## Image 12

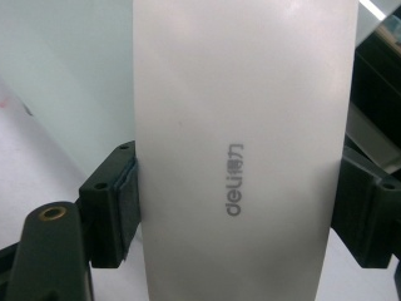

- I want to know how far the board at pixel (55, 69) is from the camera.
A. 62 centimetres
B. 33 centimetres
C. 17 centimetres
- C
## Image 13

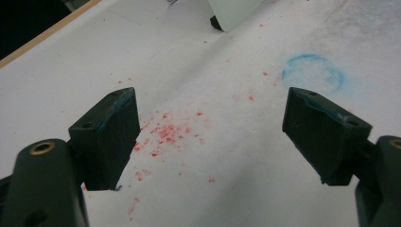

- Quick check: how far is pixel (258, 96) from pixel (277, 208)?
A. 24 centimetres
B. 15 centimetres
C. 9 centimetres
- C
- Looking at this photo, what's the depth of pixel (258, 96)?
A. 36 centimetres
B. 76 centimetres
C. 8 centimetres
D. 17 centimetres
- D
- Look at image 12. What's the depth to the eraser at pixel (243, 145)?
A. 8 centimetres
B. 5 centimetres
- A
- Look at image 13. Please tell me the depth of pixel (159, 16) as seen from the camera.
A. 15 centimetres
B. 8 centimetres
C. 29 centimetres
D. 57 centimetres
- C
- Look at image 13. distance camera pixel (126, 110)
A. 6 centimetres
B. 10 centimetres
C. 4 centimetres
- B
